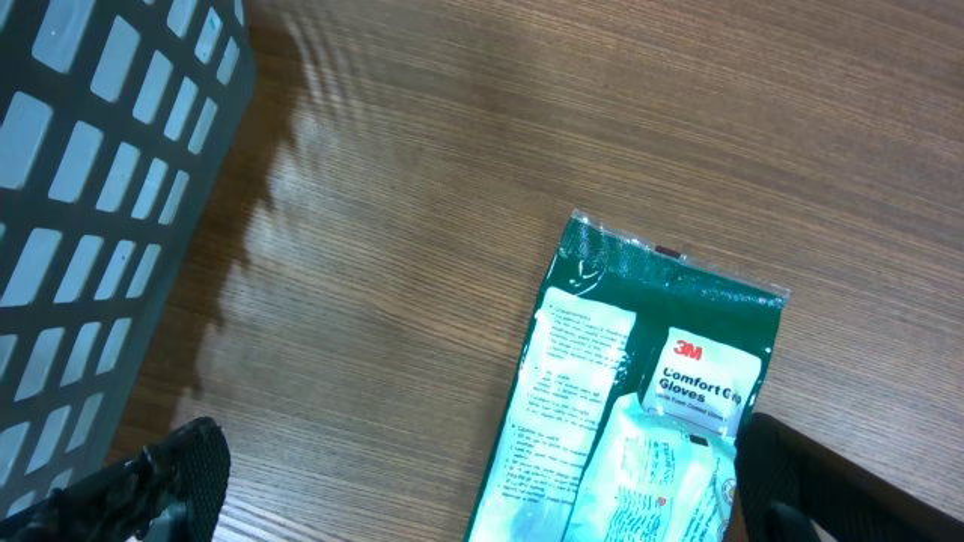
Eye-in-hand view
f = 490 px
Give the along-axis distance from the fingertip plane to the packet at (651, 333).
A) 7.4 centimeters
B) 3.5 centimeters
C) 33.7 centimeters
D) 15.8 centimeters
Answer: D) 15.8 centimeters
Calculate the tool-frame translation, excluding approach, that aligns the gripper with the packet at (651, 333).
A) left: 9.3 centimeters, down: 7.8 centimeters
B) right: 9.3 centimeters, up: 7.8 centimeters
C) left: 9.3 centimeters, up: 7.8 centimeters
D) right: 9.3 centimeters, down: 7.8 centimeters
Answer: D) right: 9.3 centimeters, down: 7.8 centimeters
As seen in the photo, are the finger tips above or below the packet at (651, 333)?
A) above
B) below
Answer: B) below
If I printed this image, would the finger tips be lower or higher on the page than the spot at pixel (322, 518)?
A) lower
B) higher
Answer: B) higher
